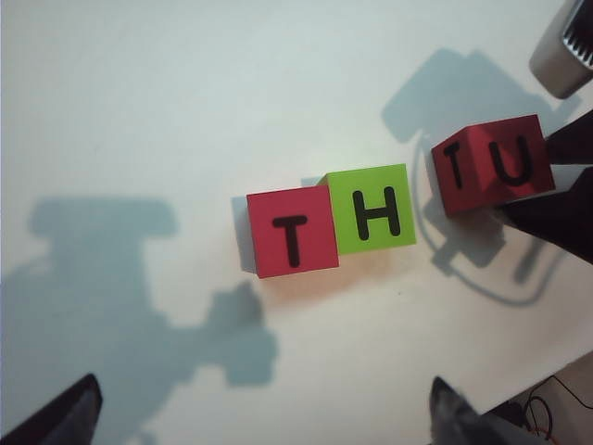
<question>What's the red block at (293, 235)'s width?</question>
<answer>about 4.9 cm</answer>
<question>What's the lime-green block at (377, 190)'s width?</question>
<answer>about 4.9 cm</answer>
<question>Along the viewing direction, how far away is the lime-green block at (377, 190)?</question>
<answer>about 25.9 cm</answer>
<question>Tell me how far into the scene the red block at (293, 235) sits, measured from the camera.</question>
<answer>about 24.7 cm</answer>
